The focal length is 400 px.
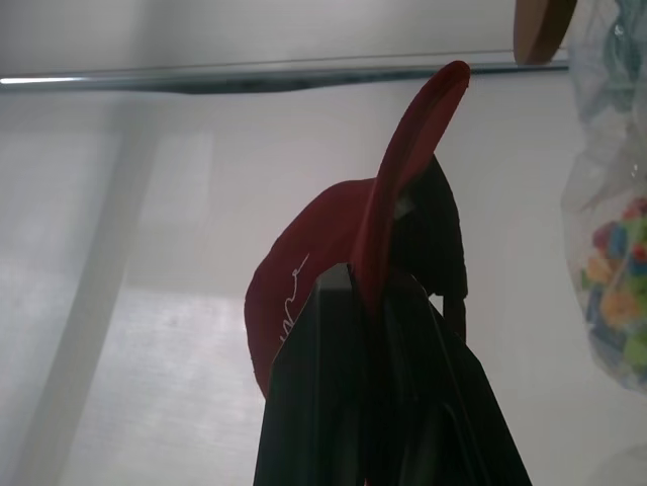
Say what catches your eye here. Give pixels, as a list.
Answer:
- cap (334, 244)

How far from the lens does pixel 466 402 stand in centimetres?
6.1

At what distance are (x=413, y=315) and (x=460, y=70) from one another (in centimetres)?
5.3

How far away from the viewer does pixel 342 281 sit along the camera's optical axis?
7.8cm

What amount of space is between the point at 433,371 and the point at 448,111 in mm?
56

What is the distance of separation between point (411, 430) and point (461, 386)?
0.035 ft

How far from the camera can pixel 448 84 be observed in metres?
0.082

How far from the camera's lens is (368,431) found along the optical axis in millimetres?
62

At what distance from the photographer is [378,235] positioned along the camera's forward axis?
80mm

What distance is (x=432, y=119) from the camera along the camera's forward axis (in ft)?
0.270

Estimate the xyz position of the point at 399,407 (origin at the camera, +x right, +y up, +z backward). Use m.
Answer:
(0.012, -0.025, -0.062)

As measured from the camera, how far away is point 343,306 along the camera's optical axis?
0.240ft

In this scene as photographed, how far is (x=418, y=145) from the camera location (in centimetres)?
8.3

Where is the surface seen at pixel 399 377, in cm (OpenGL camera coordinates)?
(1.2, -2.1, -6.3)
